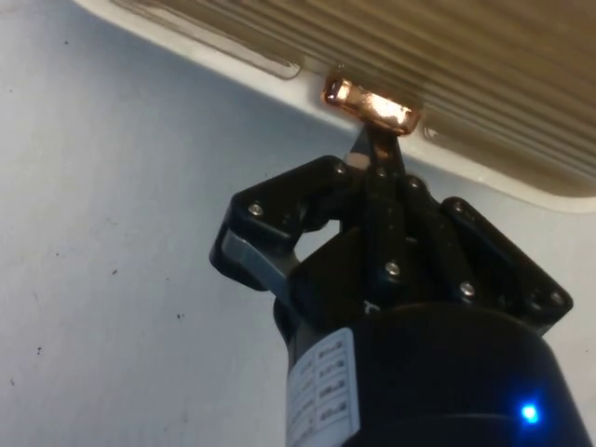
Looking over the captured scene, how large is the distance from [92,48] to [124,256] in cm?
13.9

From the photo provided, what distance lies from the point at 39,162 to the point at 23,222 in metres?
0.04

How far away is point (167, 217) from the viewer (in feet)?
1.31

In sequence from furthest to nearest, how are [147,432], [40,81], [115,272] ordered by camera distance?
[147,432]
[115,272]
[40,81]

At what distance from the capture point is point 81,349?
1.371 ft

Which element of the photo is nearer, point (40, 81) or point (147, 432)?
point (40, 81)

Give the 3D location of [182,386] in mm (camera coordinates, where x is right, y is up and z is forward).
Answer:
(-91, -119, 442)

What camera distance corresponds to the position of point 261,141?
1.288 feet

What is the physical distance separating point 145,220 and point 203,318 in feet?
0.28

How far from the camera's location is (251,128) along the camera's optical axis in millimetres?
389

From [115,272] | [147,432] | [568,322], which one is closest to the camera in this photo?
[115,272]

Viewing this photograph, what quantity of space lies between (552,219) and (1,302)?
41.4 centimetres

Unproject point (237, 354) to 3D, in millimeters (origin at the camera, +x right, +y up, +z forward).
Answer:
(-48, -94, 441)

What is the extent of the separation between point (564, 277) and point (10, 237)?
42.1 centimetres

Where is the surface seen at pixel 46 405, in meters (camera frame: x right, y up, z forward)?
(-0.189, -0.129, 0.427)

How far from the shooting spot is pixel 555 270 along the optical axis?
18.32 inches

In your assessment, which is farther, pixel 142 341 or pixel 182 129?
pixel 142 341

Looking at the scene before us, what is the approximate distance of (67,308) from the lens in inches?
16.01

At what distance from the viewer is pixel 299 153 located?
40.0 centimetres

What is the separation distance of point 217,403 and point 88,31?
286mm

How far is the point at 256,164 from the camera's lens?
1.304 ft

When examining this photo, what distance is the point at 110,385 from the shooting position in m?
0.43

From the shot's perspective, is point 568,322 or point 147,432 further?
point 568,322
